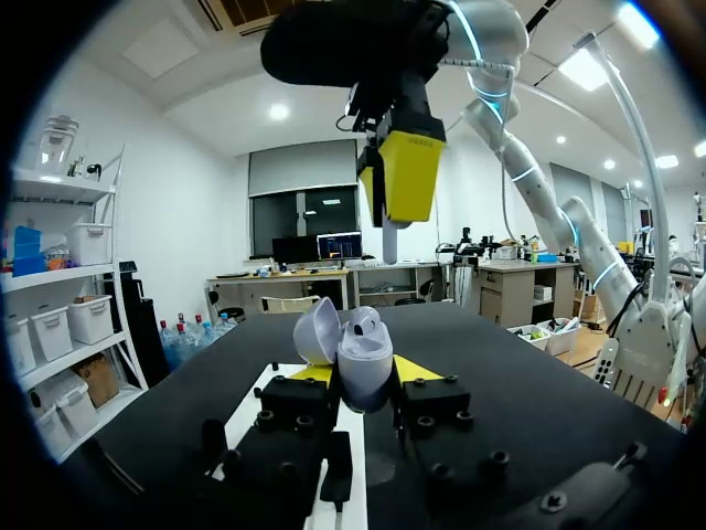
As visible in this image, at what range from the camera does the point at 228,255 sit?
2835 millimetres

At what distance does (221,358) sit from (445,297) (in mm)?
2605

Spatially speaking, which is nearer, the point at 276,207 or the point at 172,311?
the point at 172,311

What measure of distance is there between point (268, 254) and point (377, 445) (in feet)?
10.67

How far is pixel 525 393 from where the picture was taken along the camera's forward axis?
0.22 m

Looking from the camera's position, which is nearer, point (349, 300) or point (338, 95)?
point (338, 95)

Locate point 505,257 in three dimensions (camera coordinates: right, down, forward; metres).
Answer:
(1.634, -0.137, 2.319)

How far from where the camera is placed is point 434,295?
8.919 ft

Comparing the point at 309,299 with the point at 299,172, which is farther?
the point at 299,172

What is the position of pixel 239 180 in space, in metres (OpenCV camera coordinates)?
(-1.822, -1.312, 2.894)

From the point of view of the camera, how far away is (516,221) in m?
2.89

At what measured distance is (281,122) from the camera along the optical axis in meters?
2.17

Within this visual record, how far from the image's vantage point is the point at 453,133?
2607mm

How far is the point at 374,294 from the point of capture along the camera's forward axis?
2.54 metres

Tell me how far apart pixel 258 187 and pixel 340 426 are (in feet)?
11.19

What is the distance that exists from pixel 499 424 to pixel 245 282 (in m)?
2.42

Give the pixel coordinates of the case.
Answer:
(364,358)

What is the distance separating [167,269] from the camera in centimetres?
162.4
